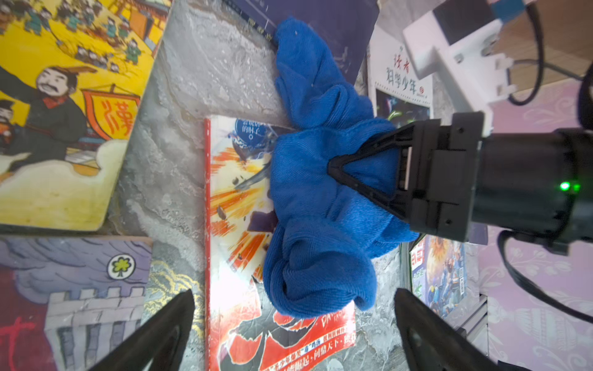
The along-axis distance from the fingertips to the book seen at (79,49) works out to 69 mm.
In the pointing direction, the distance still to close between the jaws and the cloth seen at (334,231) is 59 mm.
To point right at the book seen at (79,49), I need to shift 117 mm to the left and 97 mm up.
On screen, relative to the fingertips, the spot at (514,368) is lower.
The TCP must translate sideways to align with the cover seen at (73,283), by 114 mm to the left.
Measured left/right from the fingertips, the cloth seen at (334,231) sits 30 mm to the right.
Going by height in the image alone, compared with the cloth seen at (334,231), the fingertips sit lower.
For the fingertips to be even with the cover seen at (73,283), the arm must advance 11 mm.
